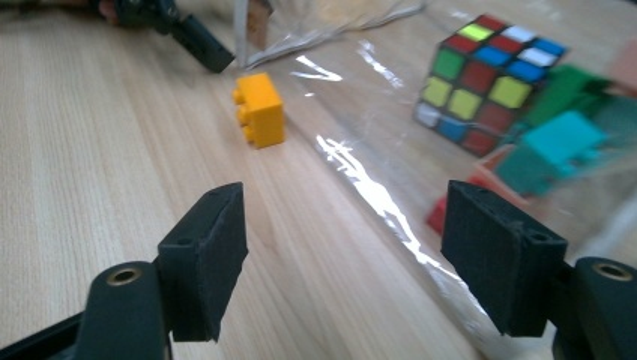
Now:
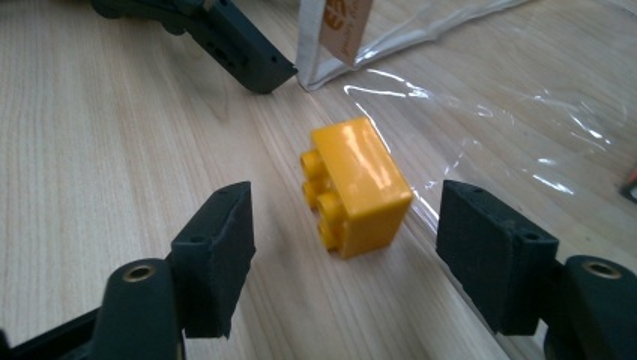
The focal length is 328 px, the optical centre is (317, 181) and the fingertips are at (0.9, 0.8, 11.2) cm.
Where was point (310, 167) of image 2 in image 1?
[235, 97]
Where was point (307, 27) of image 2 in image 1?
[239, 30]
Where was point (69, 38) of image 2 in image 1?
[86, 41]
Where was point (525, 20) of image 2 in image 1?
[394, 34]
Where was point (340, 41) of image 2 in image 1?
[256, 38]
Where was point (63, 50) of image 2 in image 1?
[84, 48]
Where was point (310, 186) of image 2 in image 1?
[238, 111]
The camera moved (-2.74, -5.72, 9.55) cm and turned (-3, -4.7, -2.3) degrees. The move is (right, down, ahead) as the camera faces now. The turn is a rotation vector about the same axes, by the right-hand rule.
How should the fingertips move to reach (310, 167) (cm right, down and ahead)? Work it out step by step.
Match in image 1: (235, 97)
Lens distortion: small
Corrected for the turn = (235, 97) rotated by (3, 4.7, 2.3) degrees = (266, 77)
Disparity in y = 77 - 167 = -90 px
Pixels from centre = 77 - 181 = -104 px
Depth = (focal length * move down - pixels from centre * move ahead) / disparity = (328 * (-5.72) - (-104) * 9.55) / (-90) = (-1876.16 - (-993.2)) / (-90) = -882.96 / (-90) = 9.8 cm
Right of the camera = (x - centre x) * depth / focal length = (310 - 317) * 9.8 / 328 = -0.2 cm
Down from the camera = (y - centre y) * depth / focal length = (167 - 181) * 9.8 / 328 = -0.4 cm
Offset = (right, down, depth) - fingertips = (-0.2, -0.4, 9.8) - (0.9, 0.8, 11.2) = (-1.1, -1.2, -1.4) cm
If I closed now, would that point be between the fingertips? maybe
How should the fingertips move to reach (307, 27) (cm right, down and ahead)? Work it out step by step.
Match in image 1: (239, 30)
Lens distortion: small
Corrected for the turn = (239, 30) rotated by (3, 4.7, 2.3) degrees = (272, 9)
Disparity in x = 272 - 307 = -35 px
Pixels from centre = 272 - 317 = -45 px
Depth = (focal length * move right - pixels from centre * move ahead) / disparity = (328 * (-2.74) - (-45) * 9.55) / (-35) = (-898.72 - (-429.75)) / (-35) = -468.97 / (-35) = 13.4 cm
Right of the camera = (x - centre x) * depth / focal length = (307 - 317) * 13.4 / 328 = -0.4 cm
Down from the camera = (y - centre y) * depth / focal length = (27 - 181) * 13.4 / 328 = -6.3 cm
Offset = (right, down, depth) - fingertips = (-0.4, -6.3, 13.4) - (0.9, 0.8, 11.2) = (-1.3, -7.1, 2.2) cm
If I closed now, would that point be between the fingertips? no
